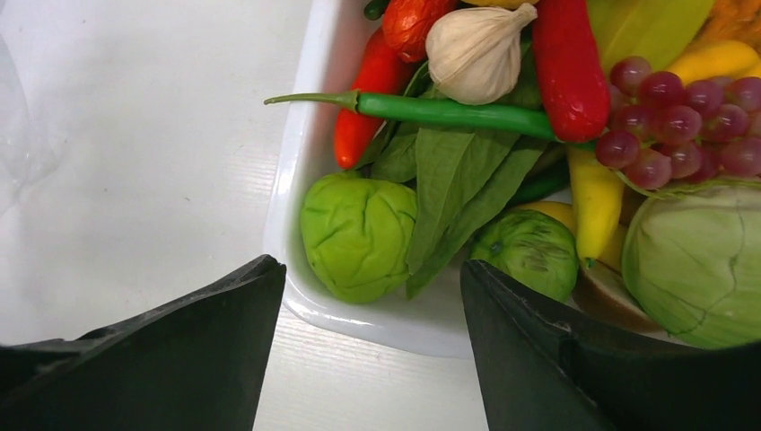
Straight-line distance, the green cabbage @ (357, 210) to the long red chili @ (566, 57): one hundred twenty-six millimetres.
